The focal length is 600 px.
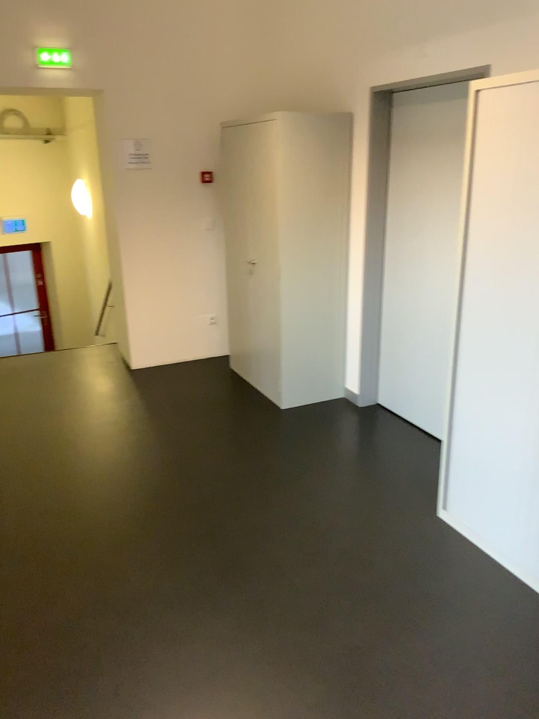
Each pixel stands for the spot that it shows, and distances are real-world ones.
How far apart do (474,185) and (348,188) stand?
5.24 feet

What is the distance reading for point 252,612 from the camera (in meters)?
2.23

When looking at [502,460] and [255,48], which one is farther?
[255,48]

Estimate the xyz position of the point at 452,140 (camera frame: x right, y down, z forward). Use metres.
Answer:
(0.96, -1.10, 3.12)

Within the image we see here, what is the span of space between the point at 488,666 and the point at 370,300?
2385mm

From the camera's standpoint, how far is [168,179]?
469cm

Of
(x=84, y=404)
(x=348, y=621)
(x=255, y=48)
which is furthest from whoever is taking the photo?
(x=255, y=48)

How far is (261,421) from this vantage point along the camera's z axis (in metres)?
3.91

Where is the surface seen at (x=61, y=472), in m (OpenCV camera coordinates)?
(-1.13, 0.66, 3.27)

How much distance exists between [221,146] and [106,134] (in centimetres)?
87

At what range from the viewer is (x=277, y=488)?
10.1 feet

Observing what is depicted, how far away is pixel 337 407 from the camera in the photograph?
4102 mm

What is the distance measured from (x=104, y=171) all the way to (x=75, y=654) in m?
3.53

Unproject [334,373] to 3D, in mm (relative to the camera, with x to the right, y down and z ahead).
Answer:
(466, 155, 4230)

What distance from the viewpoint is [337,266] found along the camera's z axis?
13.1ft

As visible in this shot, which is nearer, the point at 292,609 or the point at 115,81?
the point at 292,609

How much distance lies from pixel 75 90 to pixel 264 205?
1.62 meters

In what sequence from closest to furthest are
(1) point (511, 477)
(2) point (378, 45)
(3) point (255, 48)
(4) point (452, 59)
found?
(1) point (511, 477), (4) point (452, 59), (2) point (378, 45), (3) point (255, 48)

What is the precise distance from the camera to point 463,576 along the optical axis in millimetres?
2418

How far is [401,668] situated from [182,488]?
1.47 metres

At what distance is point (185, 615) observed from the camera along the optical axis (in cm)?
221

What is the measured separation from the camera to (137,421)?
3.92 meters
